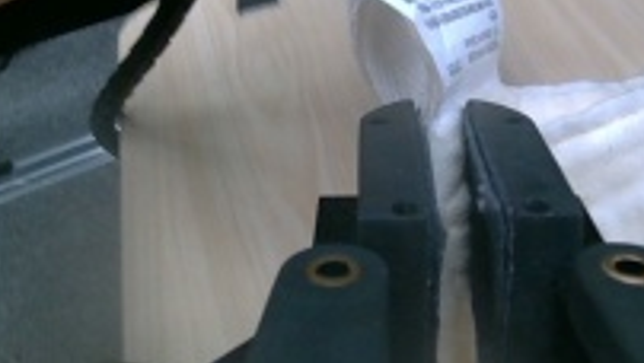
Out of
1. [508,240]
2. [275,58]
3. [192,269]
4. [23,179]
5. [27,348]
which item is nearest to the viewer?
[508,240]

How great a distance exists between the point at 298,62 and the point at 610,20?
0.135 metres

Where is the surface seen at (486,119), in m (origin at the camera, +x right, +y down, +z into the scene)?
(0.025, -0.010, 0.104)

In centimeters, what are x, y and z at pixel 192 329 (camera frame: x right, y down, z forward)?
(-4.2, 4.8, 23.9)

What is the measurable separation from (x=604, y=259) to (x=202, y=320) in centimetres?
18.6

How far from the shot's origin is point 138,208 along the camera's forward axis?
281 mm

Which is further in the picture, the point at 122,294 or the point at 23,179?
the point at 23,179

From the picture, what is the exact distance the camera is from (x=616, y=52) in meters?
0.261

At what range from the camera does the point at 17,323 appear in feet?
3.670

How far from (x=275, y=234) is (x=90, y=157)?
112.6 cm

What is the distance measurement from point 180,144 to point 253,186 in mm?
46

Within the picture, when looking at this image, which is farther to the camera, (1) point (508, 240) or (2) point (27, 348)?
(2) point (27, 348)

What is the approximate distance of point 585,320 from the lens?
6.7cm

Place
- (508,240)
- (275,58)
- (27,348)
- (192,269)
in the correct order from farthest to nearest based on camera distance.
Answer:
(27,348)
(275,58)
(192,269)
(508,240)

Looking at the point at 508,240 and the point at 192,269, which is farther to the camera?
the point at 192,269

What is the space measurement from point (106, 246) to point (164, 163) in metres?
0.924

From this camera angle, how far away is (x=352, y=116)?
0.280 meters

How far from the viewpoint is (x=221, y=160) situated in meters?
0.284

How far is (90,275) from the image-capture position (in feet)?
3.734

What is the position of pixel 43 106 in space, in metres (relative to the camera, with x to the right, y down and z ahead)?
(-0.558, -0.154, 1.435)

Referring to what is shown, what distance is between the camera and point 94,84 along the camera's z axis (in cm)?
143.4

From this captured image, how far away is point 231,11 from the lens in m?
0.347
